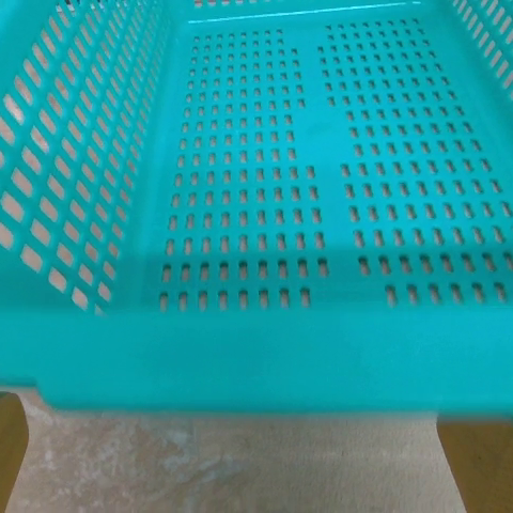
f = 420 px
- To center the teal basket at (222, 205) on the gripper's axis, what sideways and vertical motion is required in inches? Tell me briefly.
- That's 0.1 inches left and 0.0 inches up.
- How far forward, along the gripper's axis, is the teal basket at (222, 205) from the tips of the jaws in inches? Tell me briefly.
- Estimated 5.2 inches.
